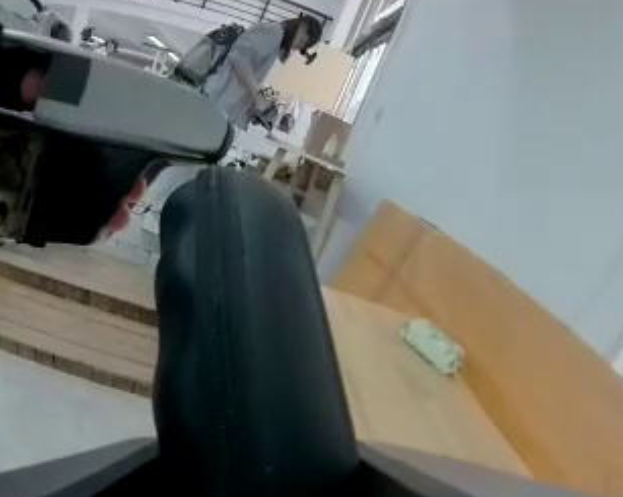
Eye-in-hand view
3D dist the zip at (x=228, y=457) to the surface at (x=358, y=299) ... 82.9 centimeters
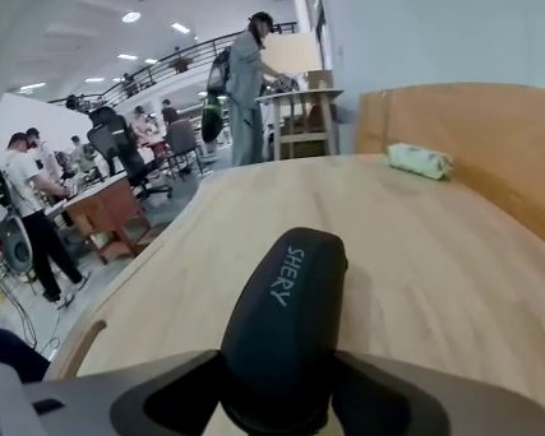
3D dist the surface at (x=192, y=89) to the pale green packet at (x=418, y=159) ... 642.9 centimeters
